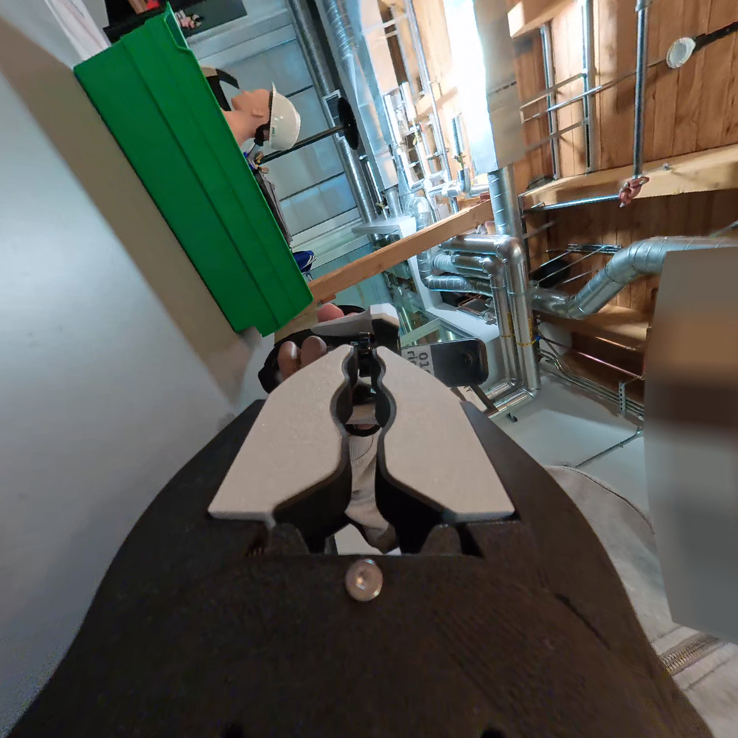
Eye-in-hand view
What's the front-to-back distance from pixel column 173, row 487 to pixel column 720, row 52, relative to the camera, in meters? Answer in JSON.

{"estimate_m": 1.64}

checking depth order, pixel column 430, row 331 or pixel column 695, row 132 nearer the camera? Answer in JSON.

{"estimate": "pixel column 695, row 132"}

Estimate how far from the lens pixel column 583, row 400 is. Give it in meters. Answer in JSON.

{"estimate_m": 3.09}

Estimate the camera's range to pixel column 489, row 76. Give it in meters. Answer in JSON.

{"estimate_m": 2.15}

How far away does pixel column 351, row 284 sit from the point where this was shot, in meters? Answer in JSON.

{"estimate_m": 2.98}

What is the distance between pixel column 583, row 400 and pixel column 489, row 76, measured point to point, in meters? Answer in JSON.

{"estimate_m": 2.85}

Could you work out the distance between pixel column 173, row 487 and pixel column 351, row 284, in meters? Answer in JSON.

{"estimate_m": 3.03}

